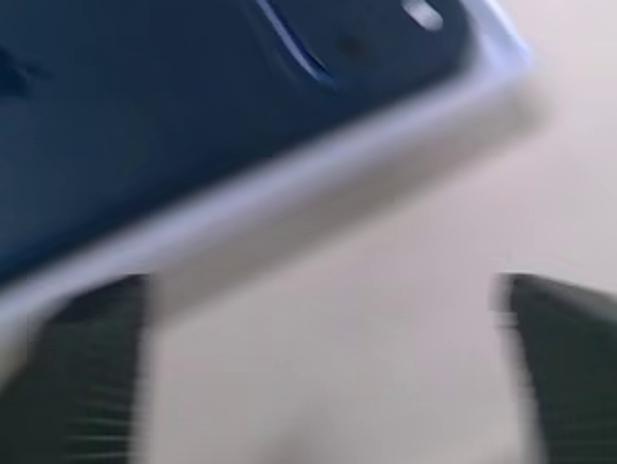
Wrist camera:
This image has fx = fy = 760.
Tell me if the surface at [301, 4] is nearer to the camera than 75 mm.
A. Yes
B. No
B. No
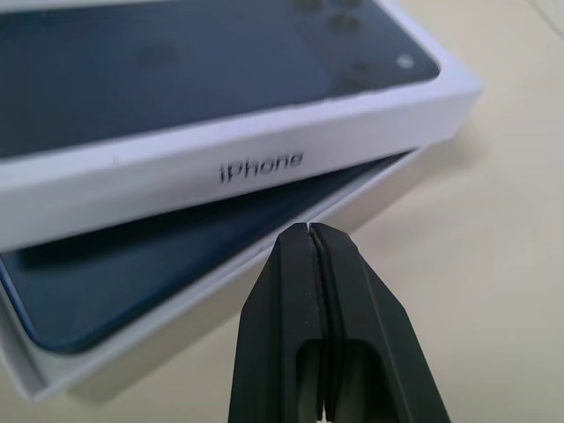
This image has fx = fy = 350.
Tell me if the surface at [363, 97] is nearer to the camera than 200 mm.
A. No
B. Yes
B. Yes
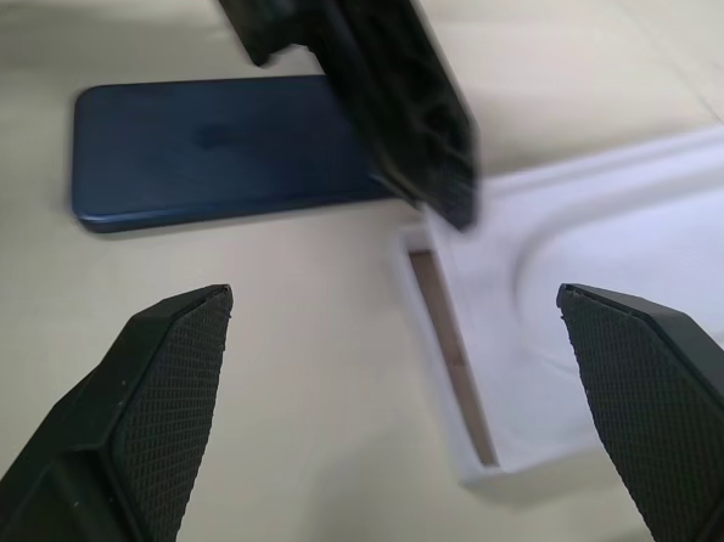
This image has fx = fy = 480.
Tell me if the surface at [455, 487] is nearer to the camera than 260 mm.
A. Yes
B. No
A. Yes
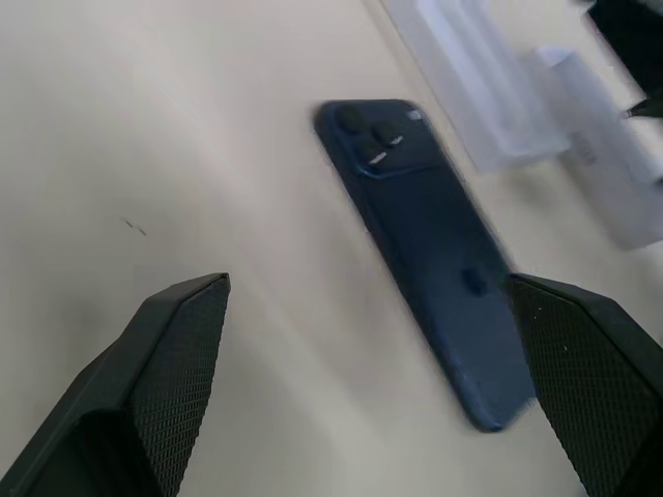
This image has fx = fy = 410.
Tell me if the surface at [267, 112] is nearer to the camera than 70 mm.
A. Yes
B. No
B. No
